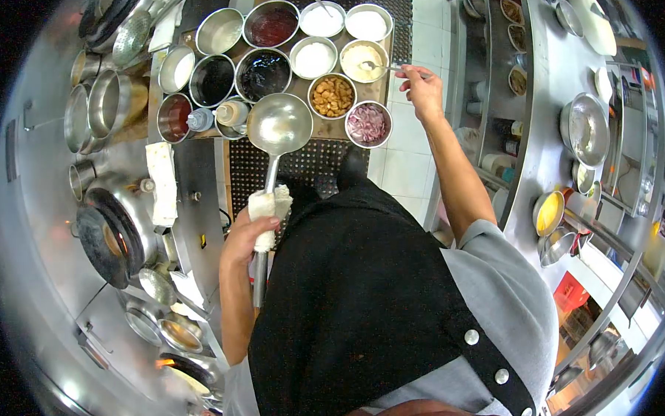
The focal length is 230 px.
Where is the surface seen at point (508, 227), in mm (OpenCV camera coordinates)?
(606, 65, 612)

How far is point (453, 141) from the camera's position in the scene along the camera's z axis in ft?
1.257

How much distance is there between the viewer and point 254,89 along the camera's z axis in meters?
0.522

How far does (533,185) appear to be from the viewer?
552mm

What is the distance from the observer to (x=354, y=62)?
516mm

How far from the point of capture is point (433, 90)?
379 mm

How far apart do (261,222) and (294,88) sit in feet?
1.361

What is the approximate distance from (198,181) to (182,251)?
313 mm

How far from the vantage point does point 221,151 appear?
1.450m

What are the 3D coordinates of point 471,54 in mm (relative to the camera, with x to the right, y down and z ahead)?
(767, -877, 889)

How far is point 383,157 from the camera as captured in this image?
4.708ft

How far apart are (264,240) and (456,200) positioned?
1.179 ft

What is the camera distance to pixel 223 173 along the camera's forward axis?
4.890ft

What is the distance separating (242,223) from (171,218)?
534 mm

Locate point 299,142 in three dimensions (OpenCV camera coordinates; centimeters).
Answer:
(-6.6, -13.2, 44.5)

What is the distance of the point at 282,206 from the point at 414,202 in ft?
4.262

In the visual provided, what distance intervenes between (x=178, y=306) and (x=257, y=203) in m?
0.956

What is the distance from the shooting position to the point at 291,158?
4.685 ft
